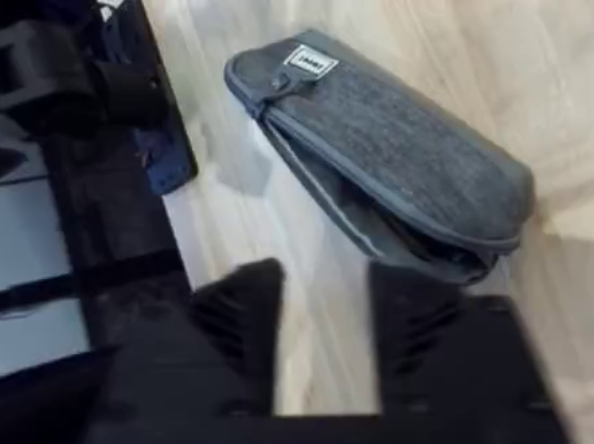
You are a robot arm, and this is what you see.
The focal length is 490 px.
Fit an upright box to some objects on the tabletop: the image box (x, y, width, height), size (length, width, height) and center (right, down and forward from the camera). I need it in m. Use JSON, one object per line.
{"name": "gray pencil case", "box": [224, 31, 310, 253], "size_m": [0.215, 0.074, 0.099], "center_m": [0.050, -0.054, 0.317]}

